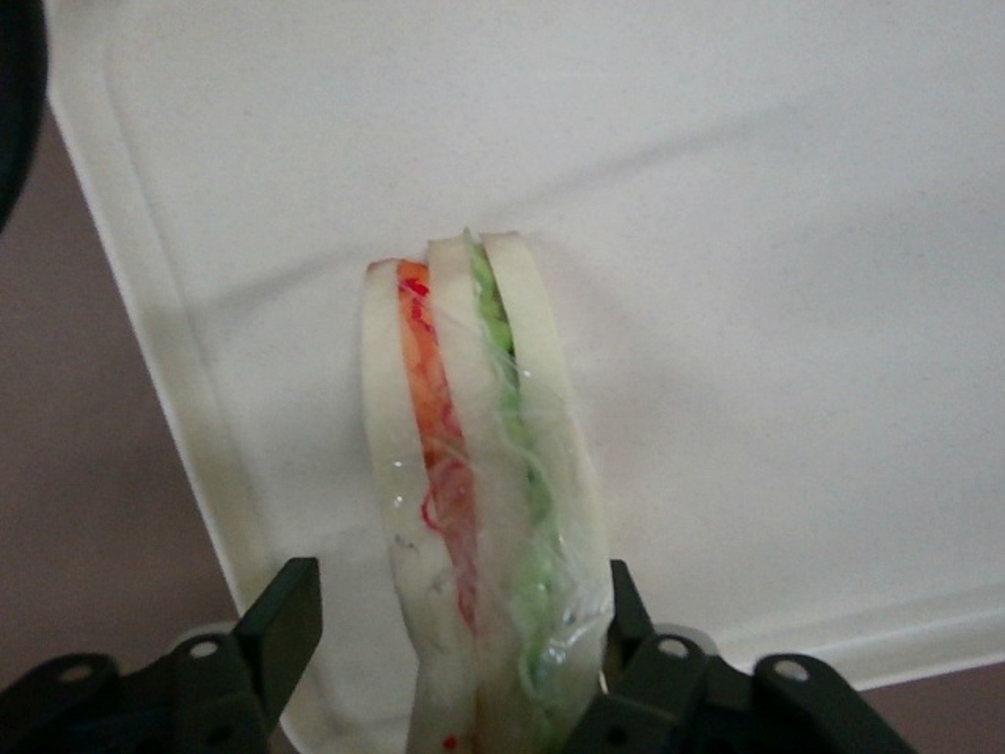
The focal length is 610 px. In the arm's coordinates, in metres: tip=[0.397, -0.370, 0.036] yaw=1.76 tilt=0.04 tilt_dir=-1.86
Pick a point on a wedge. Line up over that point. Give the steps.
Wedge: pixel (479, 503)
Where the gripper would land: (461, 580)
Gap right in the image ≈ 0.007 m
Gap up in the image ≈ 0.033 m
Image right, in the arm's axes = (cos(yaw), sin(yaw)) = (cos(1.76), sin(1.76)) = (-0.188, 0.982)
Image up, in the arm's axes = (-sin(yaw), cos(yaw)) = (-0.982, -0.188)
Move = gap right * image right + gap up * image up = 0.007 * (-0.188, 0.982) + 0.033 * (-0.982, -0.188) = (-0.034, 0.001) m
Goal = tip + move = (0.397, -0.370) + (-0.034, 0.001) = (0.363, -0.369) m
Distance to move = sqrt((-0.034)^2 + 0.001^2) = 0.034 m
Already lined up (within 0.02 m)? 0.034 >= 0.02, so no
